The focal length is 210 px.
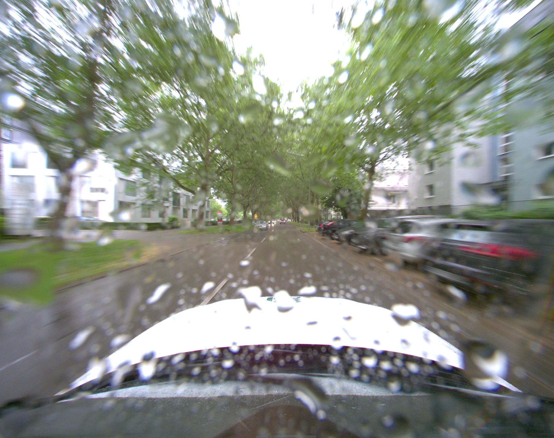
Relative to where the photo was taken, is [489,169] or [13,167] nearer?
[489,169]

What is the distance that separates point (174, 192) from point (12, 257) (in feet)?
75.0

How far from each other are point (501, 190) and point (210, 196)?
5034cm

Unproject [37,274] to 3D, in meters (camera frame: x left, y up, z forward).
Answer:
(6.72, -1.55, 5.73)

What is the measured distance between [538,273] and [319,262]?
4.86m

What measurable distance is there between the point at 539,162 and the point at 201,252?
23.1 meters

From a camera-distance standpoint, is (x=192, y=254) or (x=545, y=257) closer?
(x=545, y=257)

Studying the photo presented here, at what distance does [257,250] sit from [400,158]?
7432 millimetres

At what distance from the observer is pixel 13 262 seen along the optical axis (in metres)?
6.52

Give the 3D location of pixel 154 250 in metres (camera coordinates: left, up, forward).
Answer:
(6.22, -1.60, 10.24)

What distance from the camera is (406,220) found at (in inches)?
255

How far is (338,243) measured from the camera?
12.5 metres

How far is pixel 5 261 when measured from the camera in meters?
6.67

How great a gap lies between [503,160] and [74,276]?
30281 mm

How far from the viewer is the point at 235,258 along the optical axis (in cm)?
831

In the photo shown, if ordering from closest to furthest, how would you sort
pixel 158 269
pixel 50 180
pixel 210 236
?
pixel 158 269
pixel 210 236
pixel 50 180

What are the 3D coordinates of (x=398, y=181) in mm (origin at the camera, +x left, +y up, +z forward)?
(-22794, 7006, 40195)

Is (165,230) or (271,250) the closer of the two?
(271,250)

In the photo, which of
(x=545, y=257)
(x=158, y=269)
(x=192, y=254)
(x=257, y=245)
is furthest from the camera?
(x=257, y=245)

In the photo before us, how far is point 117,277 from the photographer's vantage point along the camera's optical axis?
6.45m

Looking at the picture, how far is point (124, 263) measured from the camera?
764 cm

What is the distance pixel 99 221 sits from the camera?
70.0 ft

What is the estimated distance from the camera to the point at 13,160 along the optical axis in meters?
30.0
